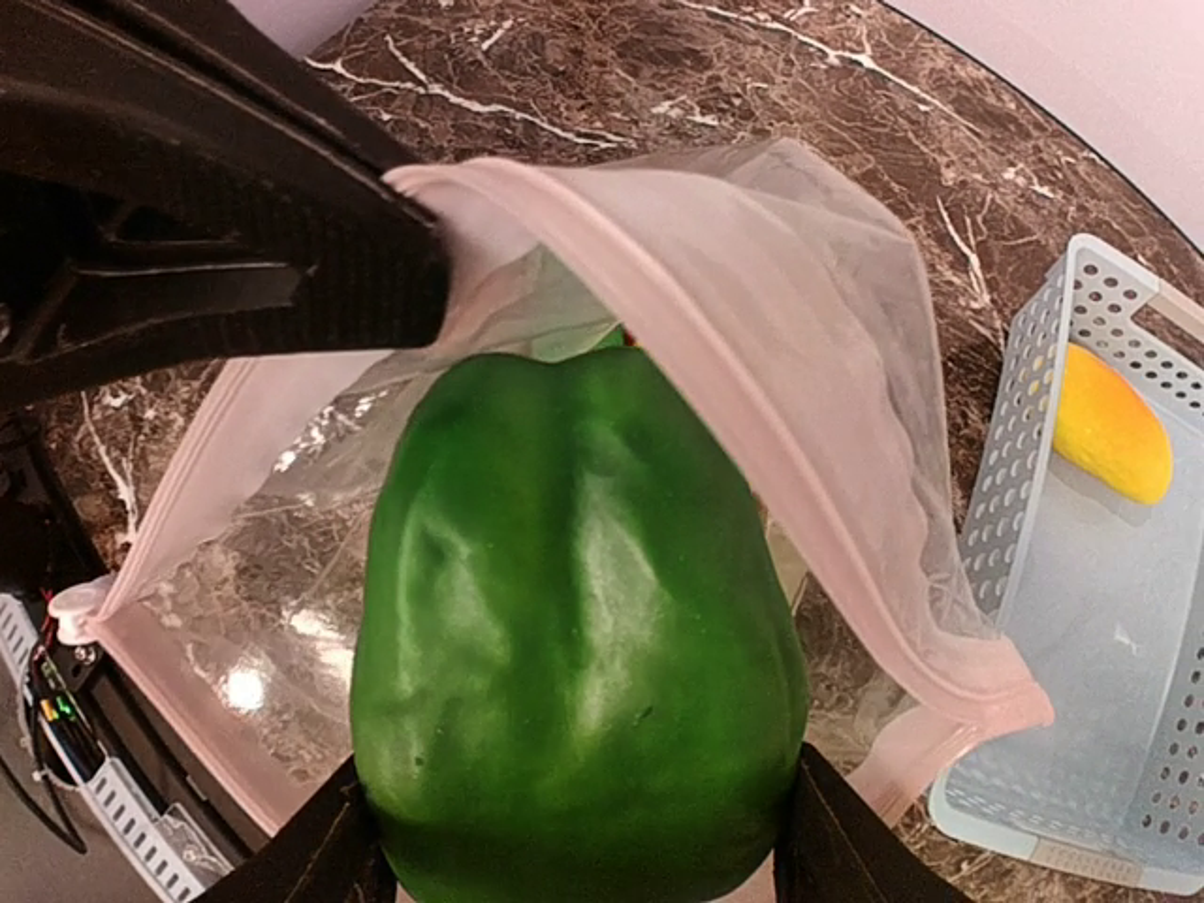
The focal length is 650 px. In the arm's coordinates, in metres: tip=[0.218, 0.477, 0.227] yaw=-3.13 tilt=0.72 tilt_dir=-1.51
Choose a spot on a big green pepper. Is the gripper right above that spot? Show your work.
Big green pepper: at (574, 623)
Spot straight below the gripper: (586, 779)
Error right in the picture ≈ -0.001 m
Error up in the picture ≈ 0.025 m
Picture right, in the arm's axes = (cos(yaw), sin(yaw)) = (cos(-3.13), sin(-3.13)) = (-1.000, -0.012)
Picture up, in the arm's axes = (-sin(yaw), cos(yaw)) = (0.012, -1.000)
Move = error right × picture right + error up × picture up = -0.001 × (-1.000, -0.012) + 0.025 × (0.012, -1.000) = (0.001, -0.025) m
Target = tip + move = (0.218, 0.477) + (0.001, -0.025) = (0.219, 0.452) m
Length of the move = √(0.001² + (-0.025)²) = 0.025 m
Lined up (within 0.02 m)? 0.025 ≥ 0.02, so no
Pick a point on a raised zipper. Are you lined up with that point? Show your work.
Raised zipper: at (704, 354)
Spot straight below the gripper: (586, 779)
Error right in the picture ≈ 0.012 m
Error up in the picture ≈ 0.045 m
Picture right, in the arm's axes = (cos(yaw), sin(yaw)) = (cos(-3.13), sin(-3.13)) = (-1.000, -0.012)
Picture up, in the arm's axes = (-sin(yaw), cos(yaw)) = (0.012, -1.000)
Move = error right × picture right + error up × picture up = 0.012 × (-1.000, -0.012) + 0.045 × (0.012, -1.000) = (-0.011, -0.045) m
Target = tip + move = (0.218, 0.477) + (-0.011, -0.045) = (0.207, 0.432) m
Length of the move = √((-0.011)² + (-0.045)²) = 0.046 m
Lined up (within 0.02 m)? 0.046 ≥ 0.02, so no
